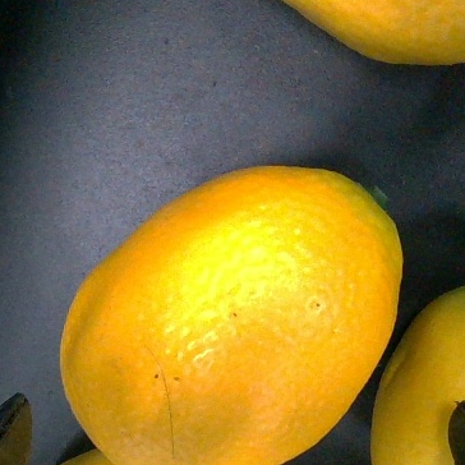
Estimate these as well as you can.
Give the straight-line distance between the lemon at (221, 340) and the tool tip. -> 0.017 metres from the fingertips.
